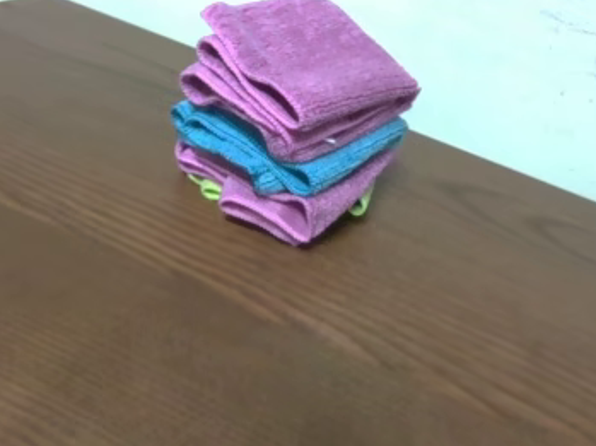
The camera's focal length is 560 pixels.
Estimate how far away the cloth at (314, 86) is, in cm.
36.5
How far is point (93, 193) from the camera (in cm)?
38.7
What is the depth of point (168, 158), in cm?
44.5
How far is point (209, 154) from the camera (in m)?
0.389
